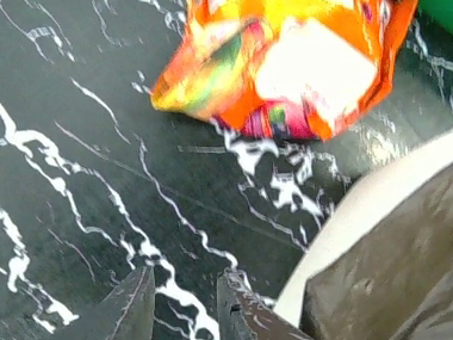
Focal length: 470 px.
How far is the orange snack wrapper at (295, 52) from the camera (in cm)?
28.2
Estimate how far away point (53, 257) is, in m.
0.290
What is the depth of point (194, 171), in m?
0.301
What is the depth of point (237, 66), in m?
0.255
